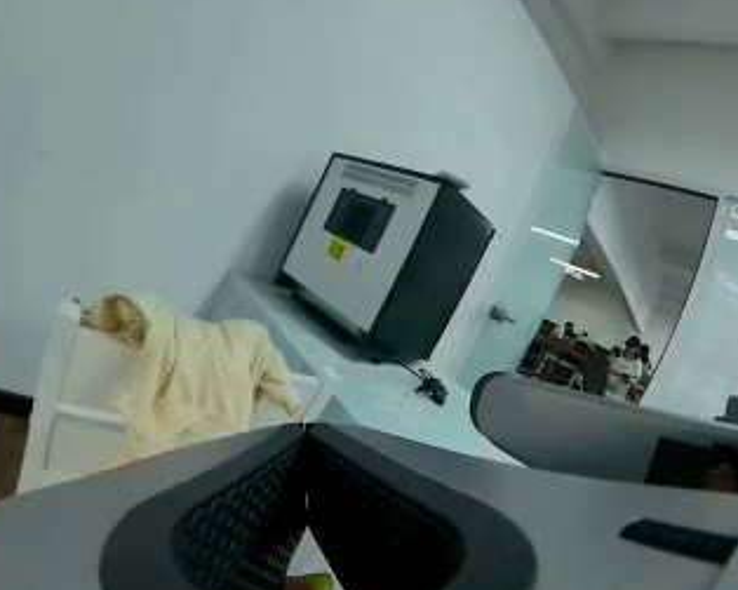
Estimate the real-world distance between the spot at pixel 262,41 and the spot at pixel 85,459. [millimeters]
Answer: 1108 millimeters
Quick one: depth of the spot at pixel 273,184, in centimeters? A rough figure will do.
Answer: 107 centimeters
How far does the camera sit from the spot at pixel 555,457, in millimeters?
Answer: 101 millimeters
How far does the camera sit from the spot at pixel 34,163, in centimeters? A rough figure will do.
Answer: 63 centimeters
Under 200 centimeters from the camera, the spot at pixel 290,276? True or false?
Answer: True
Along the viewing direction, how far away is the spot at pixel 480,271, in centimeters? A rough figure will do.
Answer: 191 centimeters
